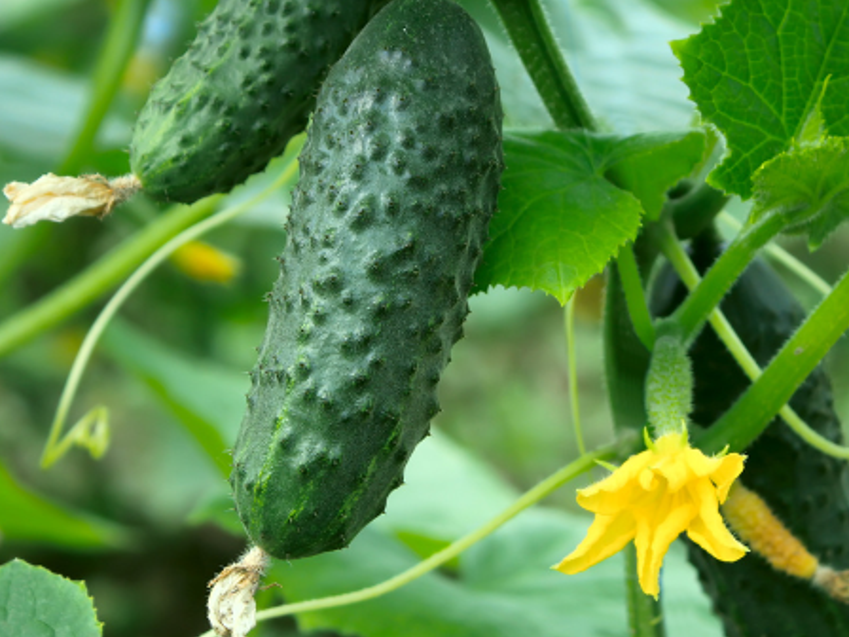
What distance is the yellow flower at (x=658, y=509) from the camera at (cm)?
I'd say 35.4 cm.
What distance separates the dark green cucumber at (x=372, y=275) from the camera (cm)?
The dark green cucumber at (x=372, y=275) sits about 35.8 cm away.
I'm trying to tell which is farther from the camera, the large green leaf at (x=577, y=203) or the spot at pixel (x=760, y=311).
The spot at pixel (x=760, y=311), it's more distant.
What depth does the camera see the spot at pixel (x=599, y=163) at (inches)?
I'd estimate 15.7 in.
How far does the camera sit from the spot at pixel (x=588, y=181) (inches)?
15.5 in from the camera.
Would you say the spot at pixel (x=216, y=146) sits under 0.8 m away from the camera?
yes
